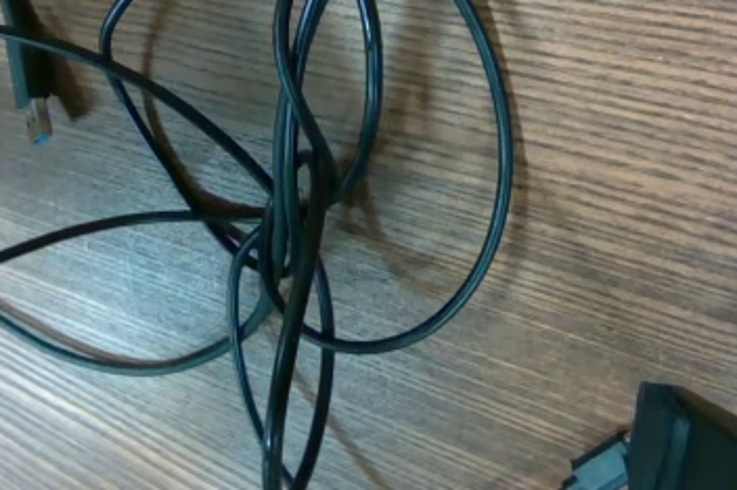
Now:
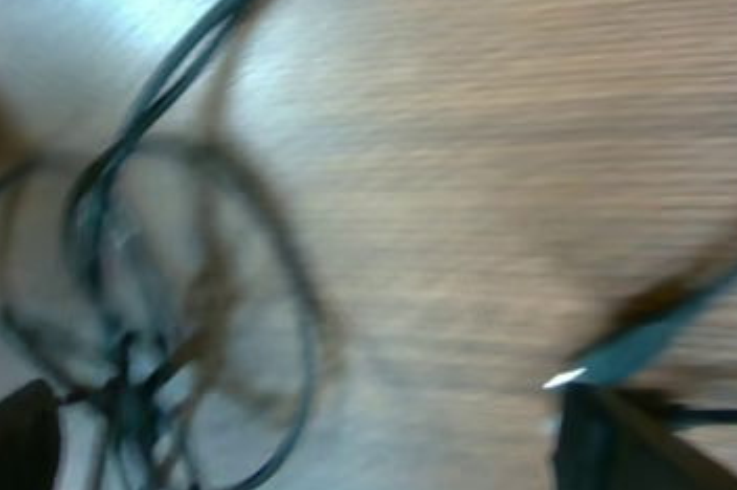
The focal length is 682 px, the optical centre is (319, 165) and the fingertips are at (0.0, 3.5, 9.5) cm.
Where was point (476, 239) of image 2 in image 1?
out of view
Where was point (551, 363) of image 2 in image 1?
out of view
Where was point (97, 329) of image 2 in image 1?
[245, 142]
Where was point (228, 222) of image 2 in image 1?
[445, 51]
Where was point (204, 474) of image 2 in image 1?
[334, 321]
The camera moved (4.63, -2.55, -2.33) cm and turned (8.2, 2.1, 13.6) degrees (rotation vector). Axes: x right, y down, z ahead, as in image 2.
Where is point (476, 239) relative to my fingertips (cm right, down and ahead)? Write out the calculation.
Match in image 1: out of view, so can't triangulate
Depth ≈ 17.2 cm
Right of the camera = (x − centre x) × depth / focal length = (476 − 319) × 17.2 / 682 = 4.0 cm
Down from the camera = (y − centre y) × depth / focal length = (239 − 165) × 17.2 / 682 = 1.9 cm
Offset = (right, down, depth) − fingertips = (4.0, 1.9, 17.2) − (0.0, 3.5, 9.5) = (4.0, -1.6, 7.7) cm
Would the fingertips close on that exact spot? no
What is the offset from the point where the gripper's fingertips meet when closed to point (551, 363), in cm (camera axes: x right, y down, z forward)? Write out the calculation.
Match in image 1: out of view, so can't triangulate
Depth ≈ 17.3 cm
Right of the camera = (x − centre x) × depth / focal length = (551 − 319) × 17.3 / 682 = 5.9 cm
Down from the camera = (y − centre y) × depth / focal length = (363 − 165) × 17.3 / 682 = 5.0 cm
Offset = (right, down, depth) − fingertips = (5.9, 5.0, 17.3) − (0.0, 3.5, 9.5) = (5.9, 1.5, 7.8) cm
Would the fingertips close on that exact spot? no
